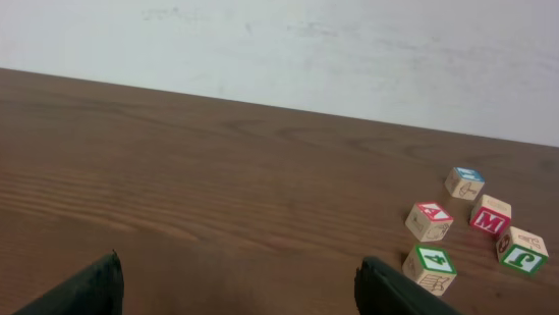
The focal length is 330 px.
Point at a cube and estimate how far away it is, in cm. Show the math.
Pixel: (429, 220)
Edge pixels: (413, 206), (443, 237)
Size in pixels = sqrt((443 - 413)^2 + (237 - 206)^2) = 43 px
Real size: about 4.4 cm
Depth = focal length * real size / size in pixels = 330 * 4.4 / 43 = 33.8 cm
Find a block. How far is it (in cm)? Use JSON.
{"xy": [429, 268], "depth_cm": 28.3}
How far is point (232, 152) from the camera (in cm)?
46.6
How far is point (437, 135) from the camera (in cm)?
60.2
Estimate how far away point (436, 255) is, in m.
0.298
